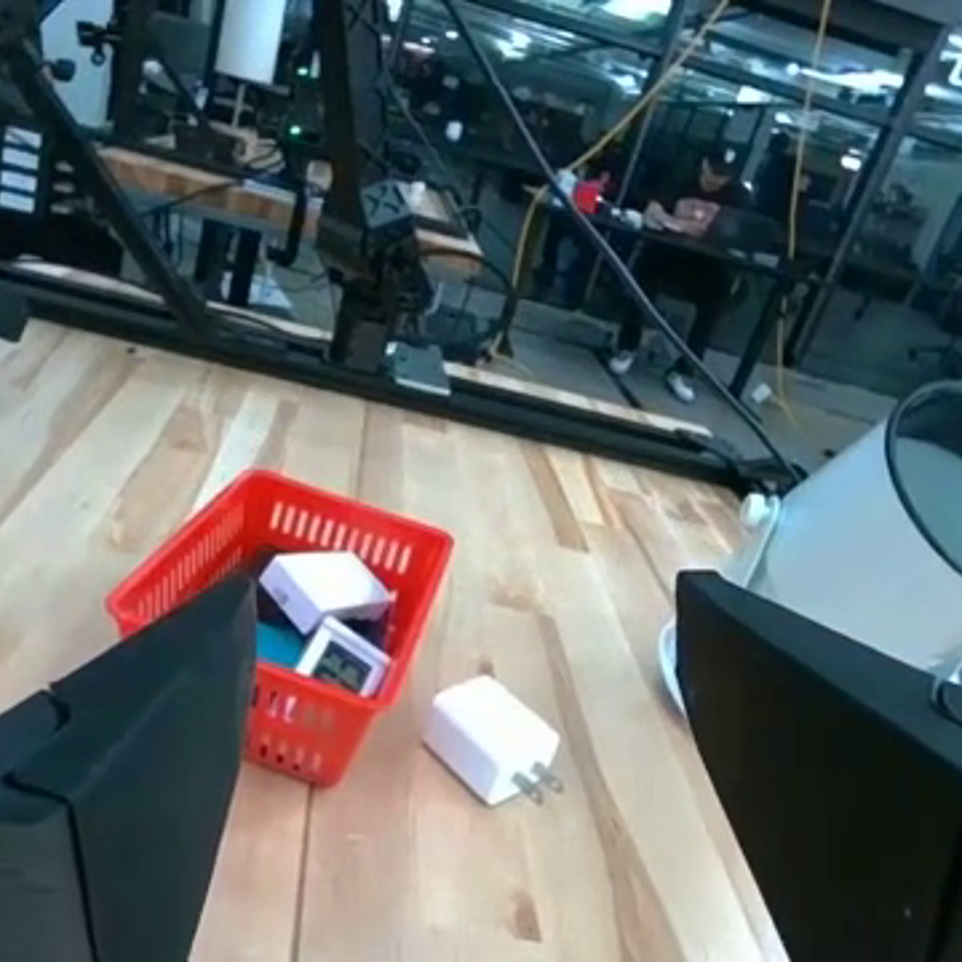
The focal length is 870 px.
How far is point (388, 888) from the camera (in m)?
0.307
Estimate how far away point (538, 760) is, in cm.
35.8
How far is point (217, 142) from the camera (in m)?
1.909
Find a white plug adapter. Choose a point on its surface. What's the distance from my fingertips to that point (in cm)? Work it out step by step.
Where the fingertips would meet: pixel (484, 621), depth ≈ 10.9 cm
White plug adapter: pixel (493, 738), depth ≈ 35.5 cm
Forward = object depth − fingertip depth = 35.5 − 10.9 = 24.6 cm
Right of the fingertips ≈ 2.7 cm
Down from the fingertips ≈ 9.0 cm
Distance = √(forward² + right² + down²) = √(24.6² + 2.7² + 9.0²) = 26.3 cm
